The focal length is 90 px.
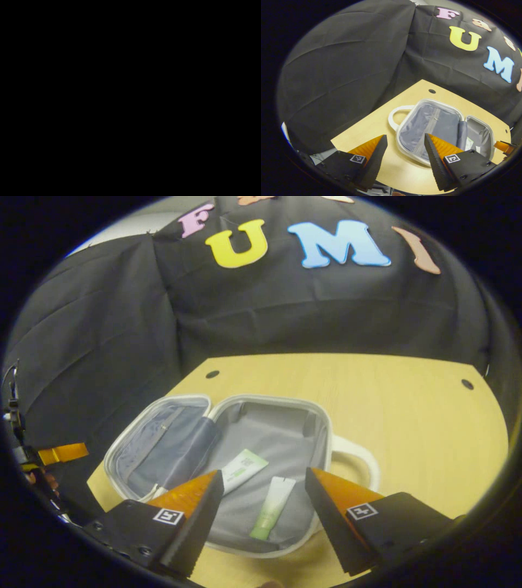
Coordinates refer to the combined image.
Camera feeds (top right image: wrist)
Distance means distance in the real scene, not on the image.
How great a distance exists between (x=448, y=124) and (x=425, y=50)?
939 mm

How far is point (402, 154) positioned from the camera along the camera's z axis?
224mm

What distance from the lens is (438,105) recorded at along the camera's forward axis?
0.365 metres

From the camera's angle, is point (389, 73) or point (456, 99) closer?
point (456, 99)

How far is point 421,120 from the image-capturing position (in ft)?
0.979

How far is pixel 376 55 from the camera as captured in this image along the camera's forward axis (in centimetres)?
79.9

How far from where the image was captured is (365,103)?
3.449ft

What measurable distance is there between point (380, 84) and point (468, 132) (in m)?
1.041

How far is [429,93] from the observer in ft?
1.864

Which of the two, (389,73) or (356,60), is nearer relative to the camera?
(356,60)

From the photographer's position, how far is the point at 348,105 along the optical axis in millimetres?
876

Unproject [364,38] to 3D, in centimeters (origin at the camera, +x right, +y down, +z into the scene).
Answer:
(-27.8, -60.0, 59.0)

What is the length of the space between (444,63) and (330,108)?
1282 millimetres

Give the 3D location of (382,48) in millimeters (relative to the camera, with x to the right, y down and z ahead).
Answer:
(-120, -592, 794)

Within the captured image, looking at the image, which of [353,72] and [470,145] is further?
[353,72]

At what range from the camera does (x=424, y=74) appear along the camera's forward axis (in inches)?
37.75

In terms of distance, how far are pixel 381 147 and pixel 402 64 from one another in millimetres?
1171

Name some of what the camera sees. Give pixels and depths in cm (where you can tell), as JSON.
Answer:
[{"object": "table", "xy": [373, 125], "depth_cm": 32.1}, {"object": "suitcase", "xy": [405, 117]}]
